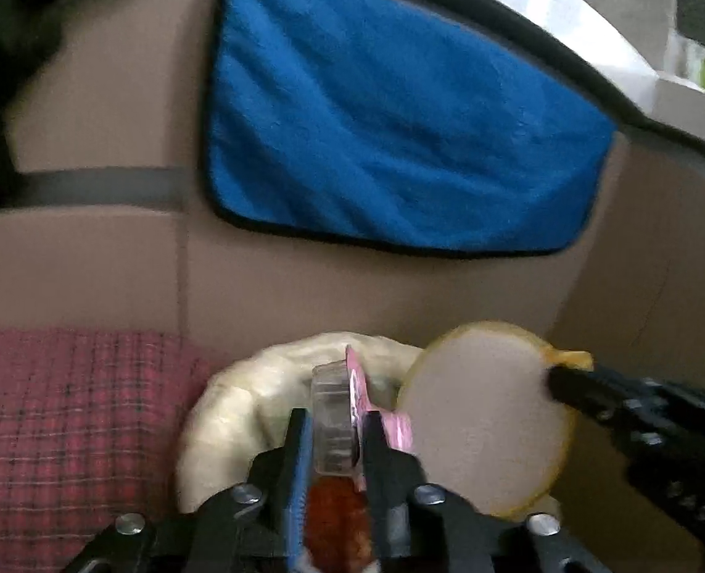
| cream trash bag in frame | yes |
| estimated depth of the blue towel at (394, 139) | 0.235m |
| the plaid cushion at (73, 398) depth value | 0.183m |
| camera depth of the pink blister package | 0.111m |
